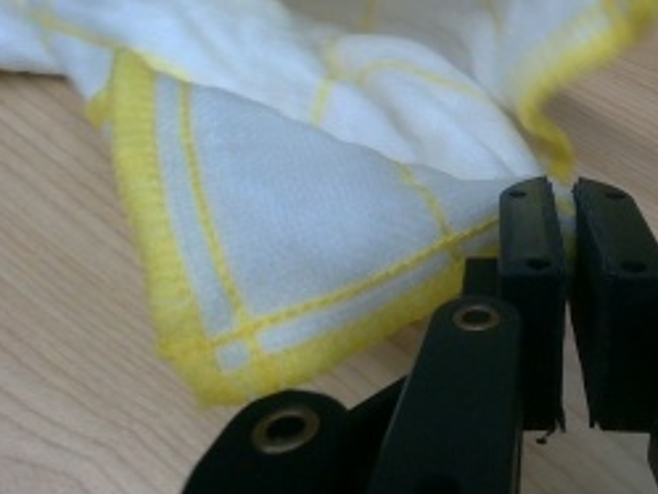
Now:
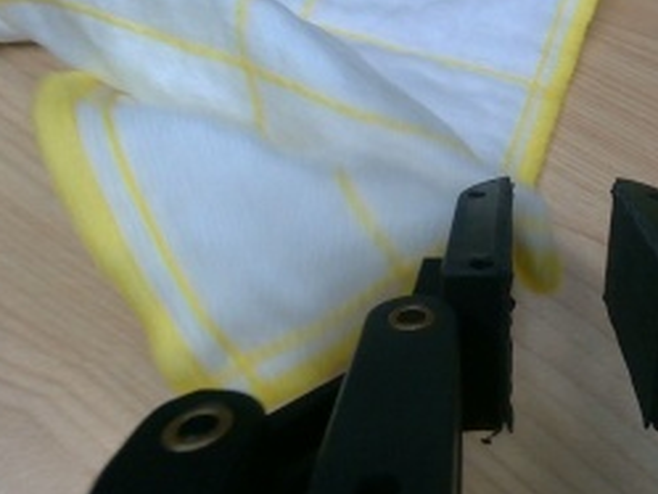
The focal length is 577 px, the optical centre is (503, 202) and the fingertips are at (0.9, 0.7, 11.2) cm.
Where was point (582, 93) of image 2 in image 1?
[632, 145]
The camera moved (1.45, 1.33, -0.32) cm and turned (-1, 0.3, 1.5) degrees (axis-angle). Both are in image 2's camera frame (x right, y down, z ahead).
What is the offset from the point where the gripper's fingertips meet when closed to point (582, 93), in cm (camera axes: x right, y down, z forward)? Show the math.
Same point in image 1: (632, 145)
Lens distortion: small
Without the rotation = (632, 145) rotated by (1, -0.3, -1.5) degrees = (627, 132)
Disparity in x = 627 - 582 = 45 px
Pixels from centre = 627 - 503 = 124 px
Depth = (focal length · move right - pixels from centre · move ahead) / disparity = (577 · 1.45 - 124 · (-0.32)) / 45 = (836.65 - (-39.68)) / 45 = 876.33 / 45 = 19.5 cm
Right of the camera = (x - centre x) · depth / focal length = (582 - 503) · 19.5 / 577 = 2.7 cm
Down from the camera = (y - centre y) · depth / focal length = (93 - 202) · 19.5 / 577 = -3.7 cm
Offset = (right, down, depth) - fingertips = (2.7, -3.7, 19.5) - (0.9, 0.7, 11.2) = (1.8, -4.4, 8.3) cm
Between the fingers? no
